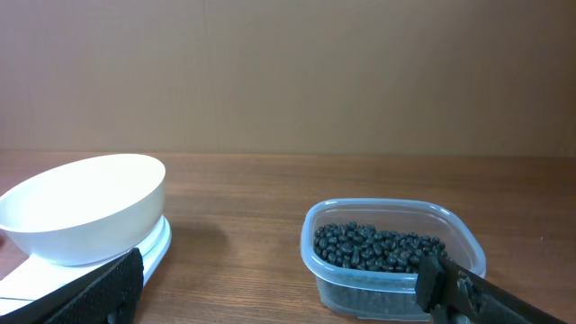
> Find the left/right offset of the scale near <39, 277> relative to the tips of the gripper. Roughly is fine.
Estimate: 27 centimetres to the left.
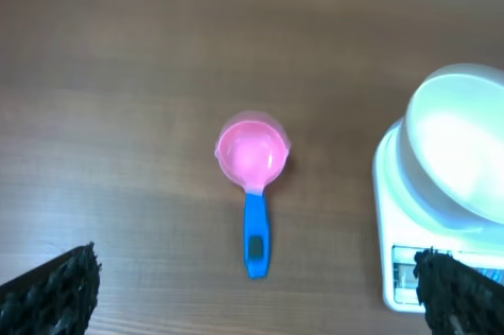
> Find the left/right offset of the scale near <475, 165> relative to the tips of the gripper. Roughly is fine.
Estimate: 24 centimetres to the right.
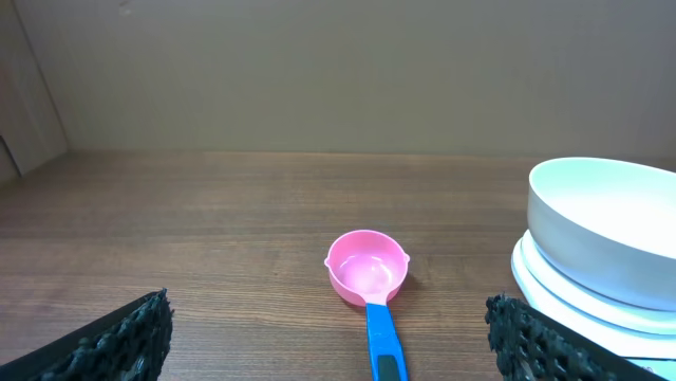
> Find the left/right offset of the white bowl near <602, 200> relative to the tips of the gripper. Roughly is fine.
Estimate: 27 centimetres to the right.
